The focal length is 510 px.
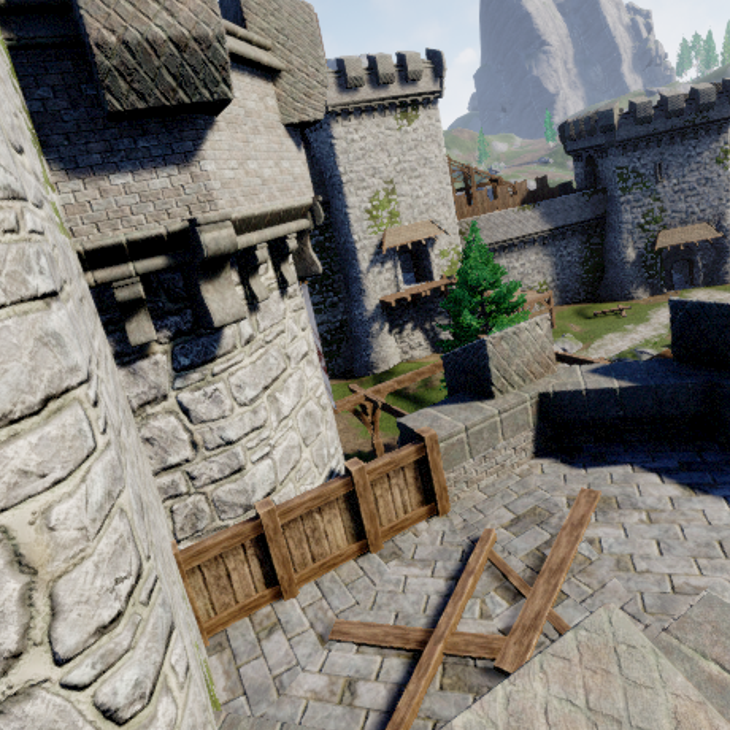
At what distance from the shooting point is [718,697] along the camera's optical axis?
333 centimetres

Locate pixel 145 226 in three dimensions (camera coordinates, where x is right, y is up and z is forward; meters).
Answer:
(-2.58, 1.65, 5.79)

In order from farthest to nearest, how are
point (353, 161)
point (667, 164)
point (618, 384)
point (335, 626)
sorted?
point (667, 164), point (353, 161), point (618, 384), point (335, 626)

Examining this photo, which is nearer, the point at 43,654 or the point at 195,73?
the point at 43,654

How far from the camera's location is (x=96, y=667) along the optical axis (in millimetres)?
2403

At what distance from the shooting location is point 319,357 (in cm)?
1088

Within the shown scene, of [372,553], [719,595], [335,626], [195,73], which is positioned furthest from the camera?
[372,553]

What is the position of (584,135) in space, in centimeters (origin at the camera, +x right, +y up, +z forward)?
(2083, 2193, 4646)

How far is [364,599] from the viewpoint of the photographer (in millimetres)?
6087

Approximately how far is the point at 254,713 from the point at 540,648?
2747 mm

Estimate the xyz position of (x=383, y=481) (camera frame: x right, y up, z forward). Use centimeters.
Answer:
(23, -147, 676)

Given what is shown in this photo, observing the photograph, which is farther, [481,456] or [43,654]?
[481,456]

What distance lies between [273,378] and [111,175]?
375 centimetres

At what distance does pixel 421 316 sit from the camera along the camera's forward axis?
41680 mm

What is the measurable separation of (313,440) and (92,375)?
256 inches

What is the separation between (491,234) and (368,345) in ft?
51.7

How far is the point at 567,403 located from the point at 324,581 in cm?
426

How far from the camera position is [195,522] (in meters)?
7.31

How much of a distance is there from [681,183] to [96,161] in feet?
168

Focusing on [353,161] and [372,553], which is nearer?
[372,553]

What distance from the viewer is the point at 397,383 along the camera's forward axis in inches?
720

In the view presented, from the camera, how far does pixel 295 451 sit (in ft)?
28.2

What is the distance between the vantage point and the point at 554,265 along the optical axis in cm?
4728
